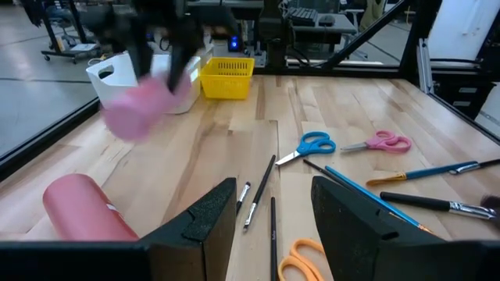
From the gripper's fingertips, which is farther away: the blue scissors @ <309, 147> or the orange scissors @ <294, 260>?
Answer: blue scissors
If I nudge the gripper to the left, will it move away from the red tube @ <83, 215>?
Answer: No.
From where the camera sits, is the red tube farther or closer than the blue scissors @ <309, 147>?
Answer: closer
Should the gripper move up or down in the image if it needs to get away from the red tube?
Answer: up
